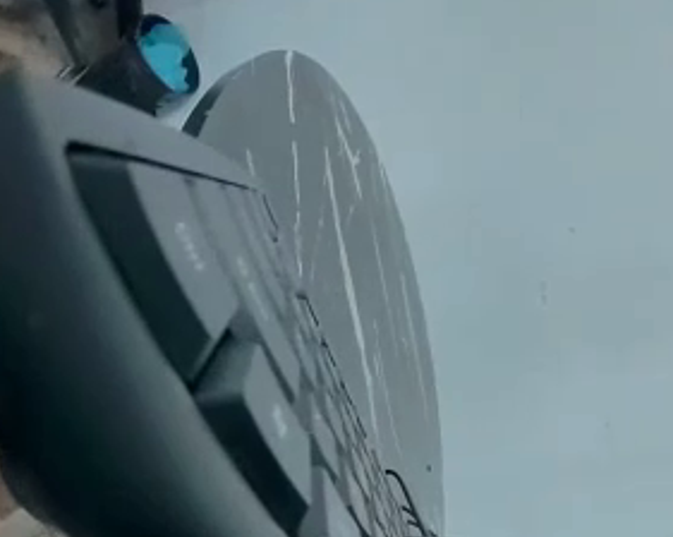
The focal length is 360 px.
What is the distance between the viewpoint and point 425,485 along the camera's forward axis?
464 millimetres

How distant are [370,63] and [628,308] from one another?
0.814 metres

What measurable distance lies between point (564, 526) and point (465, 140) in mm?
1036

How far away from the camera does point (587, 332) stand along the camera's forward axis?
28.20 inches

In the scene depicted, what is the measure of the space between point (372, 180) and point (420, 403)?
351 mm

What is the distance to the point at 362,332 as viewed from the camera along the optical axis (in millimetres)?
316

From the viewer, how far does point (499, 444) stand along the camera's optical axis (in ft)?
2.530

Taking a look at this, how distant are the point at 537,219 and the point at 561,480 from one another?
66.7cm

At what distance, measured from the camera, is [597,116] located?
0.698 meters

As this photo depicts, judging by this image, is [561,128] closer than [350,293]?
No

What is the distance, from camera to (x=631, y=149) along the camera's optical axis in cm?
67.8

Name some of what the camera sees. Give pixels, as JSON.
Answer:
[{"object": "keyboard", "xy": [152, 360]}]

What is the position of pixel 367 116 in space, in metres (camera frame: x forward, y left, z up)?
(0.842, -0.067, 0.352)

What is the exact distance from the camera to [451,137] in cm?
79.3

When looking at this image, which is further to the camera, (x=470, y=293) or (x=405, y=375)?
(x=470, y=293)

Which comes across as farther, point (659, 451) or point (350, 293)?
point (659, 451)

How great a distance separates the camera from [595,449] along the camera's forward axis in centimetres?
70.1

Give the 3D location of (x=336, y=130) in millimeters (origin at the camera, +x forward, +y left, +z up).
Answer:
(380, 1, 142)
